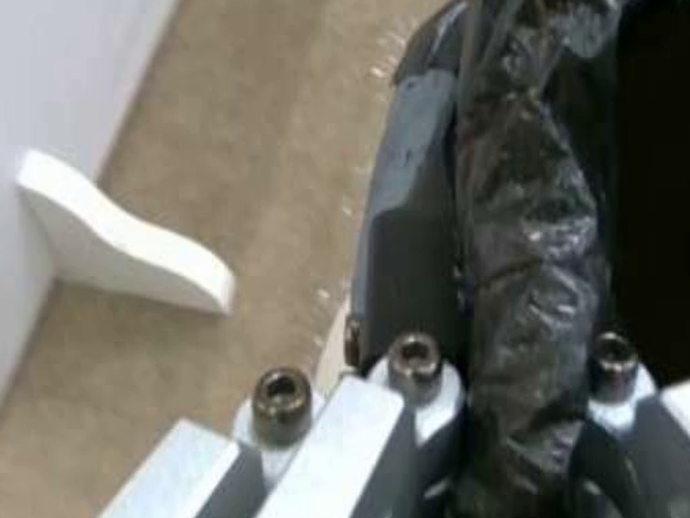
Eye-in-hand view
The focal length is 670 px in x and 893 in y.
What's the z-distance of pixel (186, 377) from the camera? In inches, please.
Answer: Approximately 21.4 inches.
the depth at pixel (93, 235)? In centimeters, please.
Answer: I'd say 51.7 centimeters.
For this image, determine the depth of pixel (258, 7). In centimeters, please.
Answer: Around 68.9 centimeters.
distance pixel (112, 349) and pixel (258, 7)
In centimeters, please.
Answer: They're about 29.7 centimeters apart.
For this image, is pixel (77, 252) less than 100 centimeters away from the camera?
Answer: Yes.
